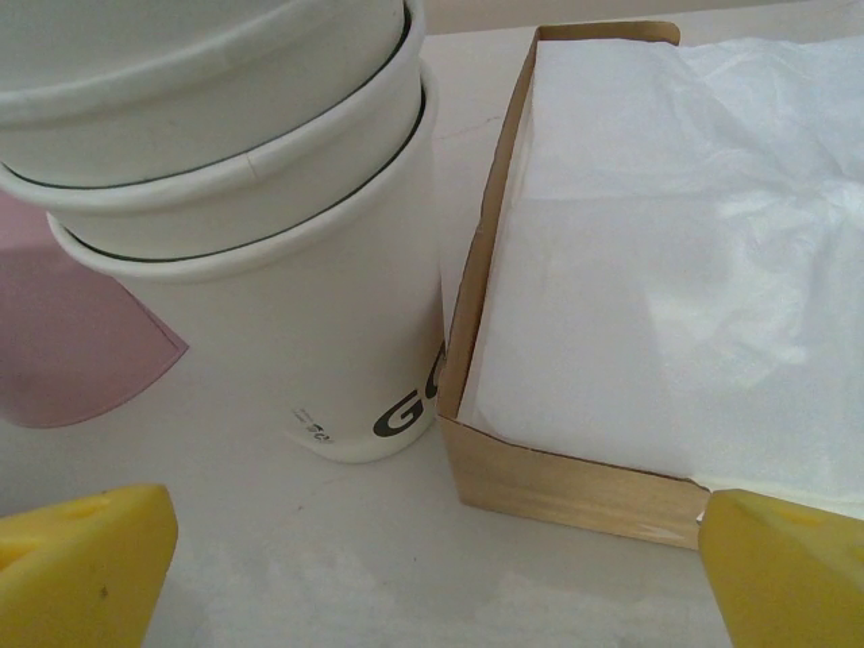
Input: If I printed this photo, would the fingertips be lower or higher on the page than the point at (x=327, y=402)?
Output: The fingertips are lower in the photo.
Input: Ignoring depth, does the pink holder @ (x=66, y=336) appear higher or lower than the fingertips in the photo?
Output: In the photo, the pink holder @ (x=66, y=336) appears higher than the fingertips.
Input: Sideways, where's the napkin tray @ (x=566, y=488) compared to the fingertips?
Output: Best guess: 3.2 cm to the right.
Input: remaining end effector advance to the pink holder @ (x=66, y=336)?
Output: About 9.4 cm.
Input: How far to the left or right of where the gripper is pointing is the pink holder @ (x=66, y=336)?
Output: About 13.0 cm to the left.
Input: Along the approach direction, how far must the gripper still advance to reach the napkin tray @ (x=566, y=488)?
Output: It's 2.9 cm.
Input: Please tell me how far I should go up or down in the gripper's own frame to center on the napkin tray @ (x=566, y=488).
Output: You'd move 2.1 cm down.
